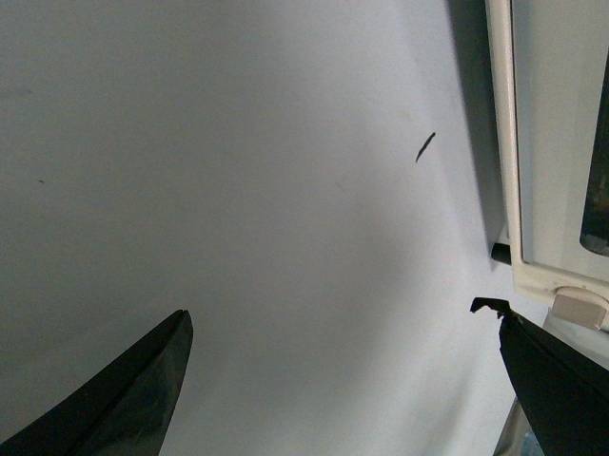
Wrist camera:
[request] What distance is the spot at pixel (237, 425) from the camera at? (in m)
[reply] 0.13 m
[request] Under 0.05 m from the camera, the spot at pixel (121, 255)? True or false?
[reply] False
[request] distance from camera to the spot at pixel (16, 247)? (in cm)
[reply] 8 cm
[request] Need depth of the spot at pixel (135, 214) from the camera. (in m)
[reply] 0.09 m
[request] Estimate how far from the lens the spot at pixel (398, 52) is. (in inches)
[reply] 6 in
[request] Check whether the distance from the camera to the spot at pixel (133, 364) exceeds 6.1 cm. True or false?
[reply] True
